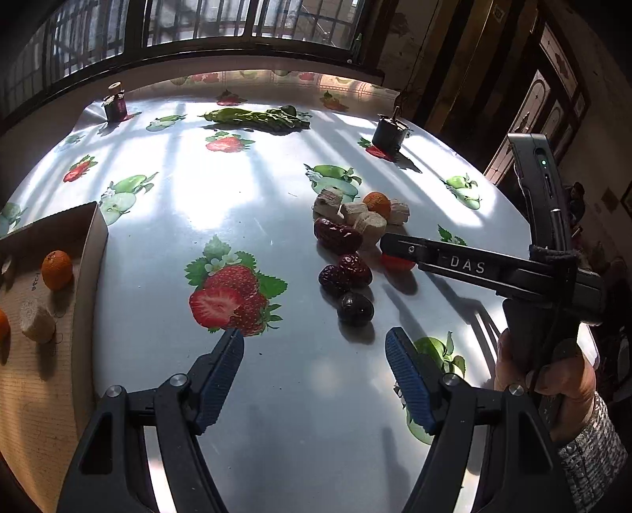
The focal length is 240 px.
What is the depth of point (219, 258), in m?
0.19
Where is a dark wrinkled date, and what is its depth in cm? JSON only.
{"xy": [333, 280], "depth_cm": 18.3}
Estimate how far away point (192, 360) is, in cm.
13.6
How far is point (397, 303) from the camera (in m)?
0.20
